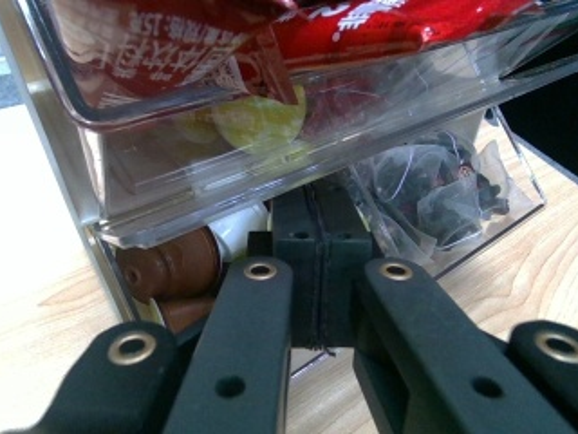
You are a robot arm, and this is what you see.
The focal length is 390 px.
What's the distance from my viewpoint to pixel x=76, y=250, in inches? About 10.7 inches
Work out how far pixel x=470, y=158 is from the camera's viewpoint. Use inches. About 10.8 inches
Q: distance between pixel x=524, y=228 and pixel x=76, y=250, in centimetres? About 37.3 centimetres
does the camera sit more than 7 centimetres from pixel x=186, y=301 Yes
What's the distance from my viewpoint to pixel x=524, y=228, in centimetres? About 35.8 centimetres
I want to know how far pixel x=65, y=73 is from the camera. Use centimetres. About 6.4 centimetres
